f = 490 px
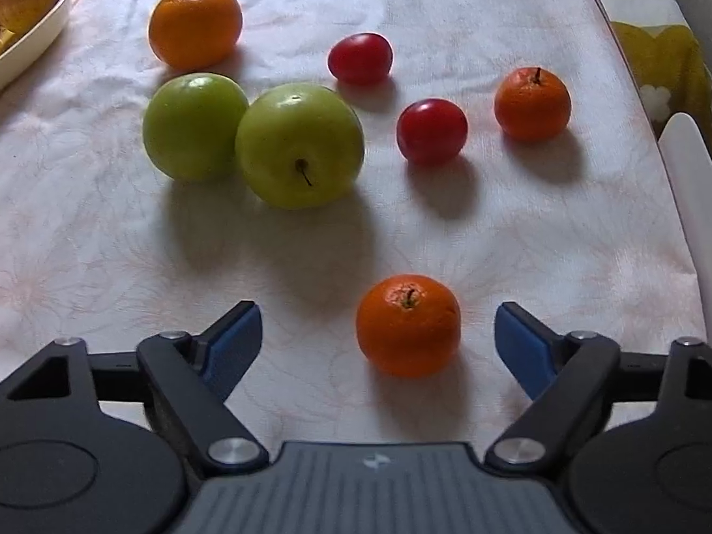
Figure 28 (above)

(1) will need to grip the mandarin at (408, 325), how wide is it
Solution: 3.6 cm
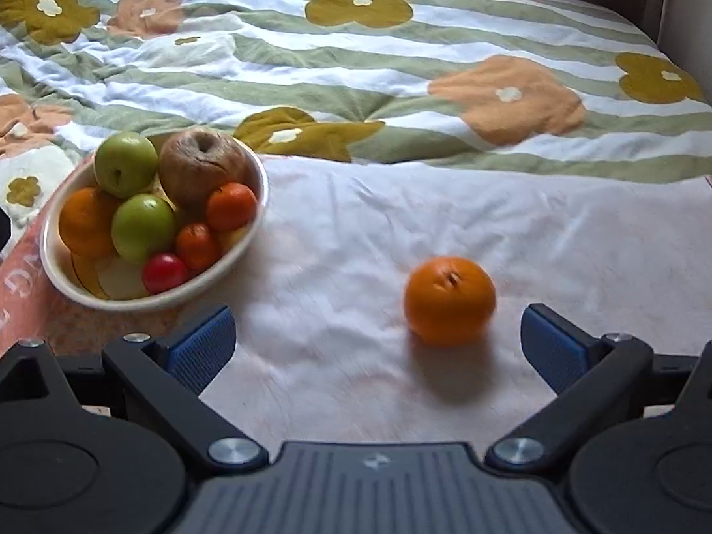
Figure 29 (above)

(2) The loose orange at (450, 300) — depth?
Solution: 29.1 cm
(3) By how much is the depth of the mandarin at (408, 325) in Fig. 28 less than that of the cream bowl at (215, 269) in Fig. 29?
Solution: 15.7 cm
